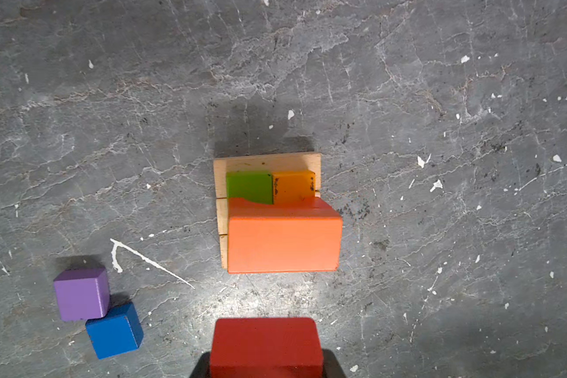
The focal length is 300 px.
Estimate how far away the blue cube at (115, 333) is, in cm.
22.3
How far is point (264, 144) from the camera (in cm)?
21.3
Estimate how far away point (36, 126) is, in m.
0.191
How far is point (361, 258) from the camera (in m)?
0.246
